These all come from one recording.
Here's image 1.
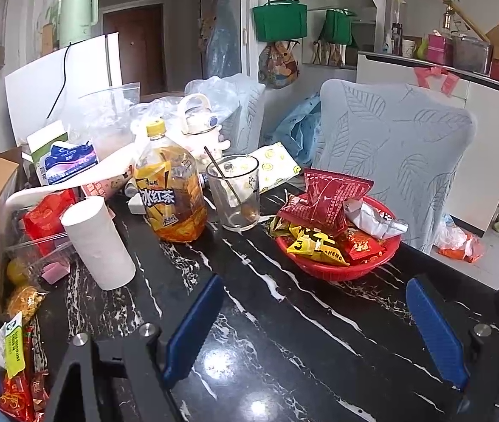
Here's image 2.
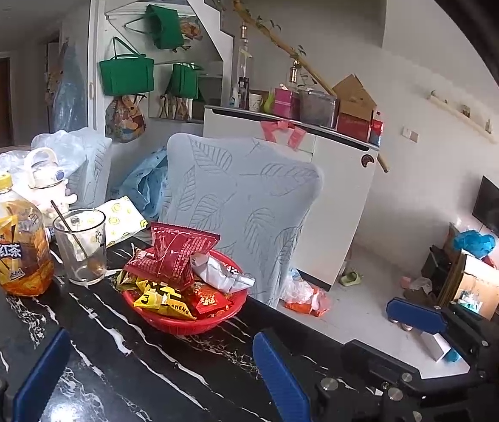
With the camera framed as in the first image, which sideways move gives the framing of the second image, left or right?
Right.
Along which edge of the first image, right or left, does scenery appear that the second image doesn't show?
Left.
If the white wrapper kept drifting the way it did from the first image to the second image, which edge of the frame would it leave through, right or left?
Left.
